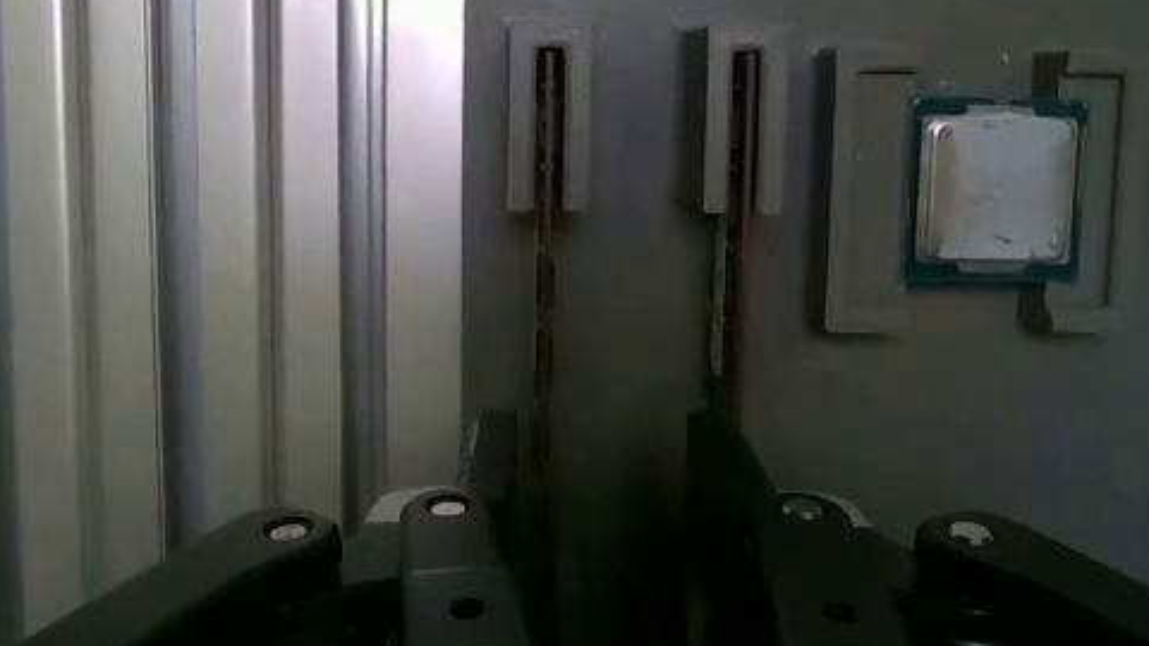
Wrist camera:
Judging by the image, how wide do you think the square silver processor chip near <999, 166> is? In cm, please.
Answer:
3.2 cm
